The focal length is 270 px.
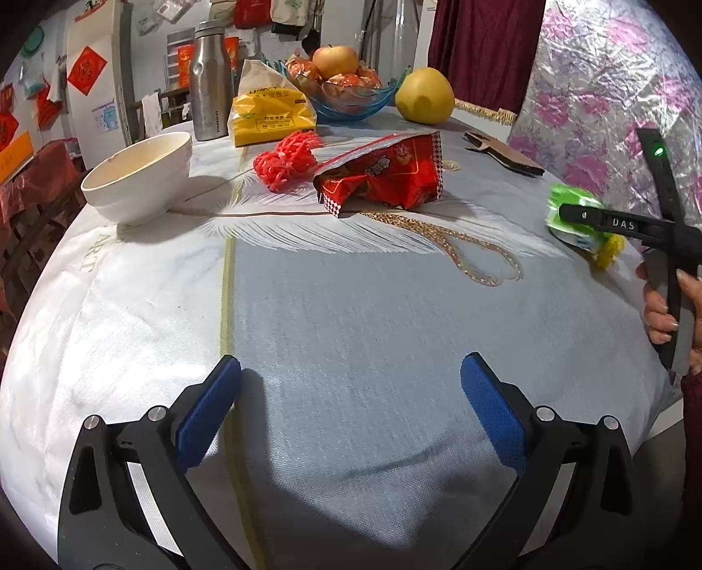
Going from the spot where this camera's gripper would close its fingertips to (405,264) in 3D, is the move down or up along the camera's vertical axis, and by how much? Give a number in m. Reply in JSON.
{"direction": "up", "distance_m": 0.047}

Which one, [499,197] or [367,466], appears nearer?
[367,466]

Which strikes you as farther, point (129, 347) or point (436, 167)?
point (436, 167)

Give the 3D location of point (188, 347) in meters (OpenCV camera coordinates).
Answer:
(-0.084, 0.033, 0.119)

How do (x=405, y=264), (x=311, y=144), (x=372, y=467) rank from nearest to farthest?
(x=372, y=467), (x=405, y=264), (x=311, y=144)

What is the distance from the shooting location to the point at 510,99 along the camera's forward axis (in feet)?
1.74

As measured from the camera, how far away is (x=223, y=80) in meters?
0.30

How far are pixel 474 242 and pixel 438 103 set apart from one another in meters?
0.40

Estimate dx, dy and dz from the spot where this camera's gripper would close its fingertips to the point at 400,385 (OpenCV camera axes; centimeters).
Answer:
(2.3, 1.2, -1.3)

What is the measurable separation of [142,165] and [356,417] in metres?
0.31

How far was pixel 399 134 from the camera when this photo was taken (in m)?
0.18

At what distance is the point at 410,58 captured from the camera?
1.02 m

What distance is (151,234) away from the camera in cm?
17.8

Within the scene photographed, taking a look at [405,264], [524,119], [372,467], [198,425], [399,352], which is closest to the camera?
[198,425]

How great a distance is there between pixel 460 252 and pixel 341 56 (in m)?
0.40

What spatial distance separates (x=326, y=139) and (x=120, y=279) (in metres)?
0.31

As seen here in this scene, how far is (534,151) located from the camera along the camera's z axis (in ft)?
1.75

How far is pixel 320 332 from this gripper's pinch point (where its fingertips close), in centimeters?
1.9

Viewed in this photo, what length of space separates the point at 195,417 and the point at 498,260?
0.688 ft

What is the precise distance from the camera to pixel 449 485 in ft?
0.28

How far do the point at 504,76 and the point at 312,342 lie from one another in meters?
0.86

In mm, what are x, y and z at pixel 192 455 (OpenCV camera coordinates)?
(-49, 53, 61)

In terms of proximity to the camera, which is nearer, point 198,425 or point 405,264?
point 198,425

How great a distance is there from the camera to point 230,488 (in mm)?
77

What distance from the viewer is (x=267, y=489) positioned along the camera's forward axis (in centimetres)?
8.0

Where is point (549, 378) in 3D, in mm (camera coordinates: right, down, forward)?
(114, 55, 118)

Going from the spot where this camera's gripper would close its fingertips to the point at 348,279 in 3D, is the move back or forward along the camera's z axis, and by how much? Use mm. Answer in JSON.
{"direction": "forward", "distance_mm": 30}
